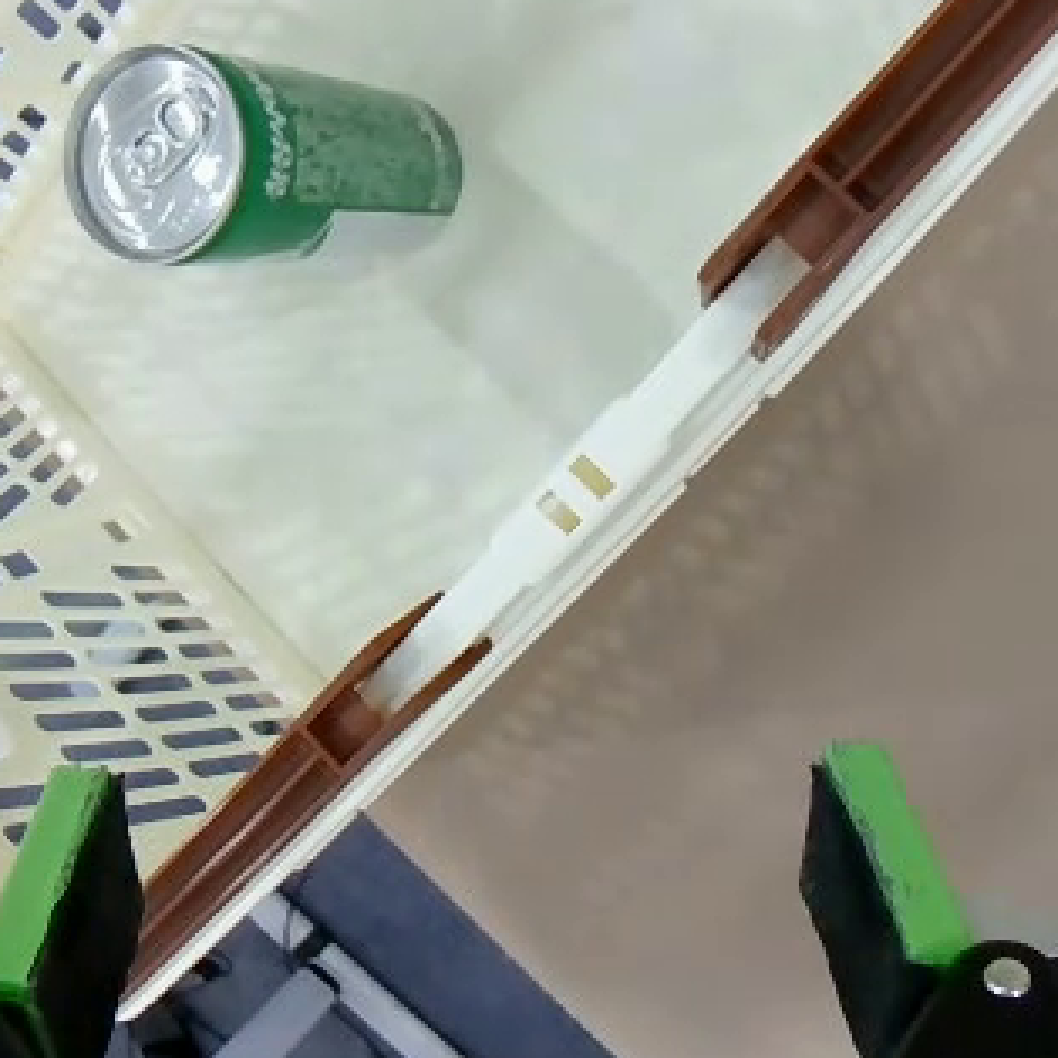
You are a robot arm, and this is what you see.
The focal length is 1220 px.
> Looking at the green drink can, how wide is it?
4.6 cm
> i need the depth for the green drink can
26.5 cm
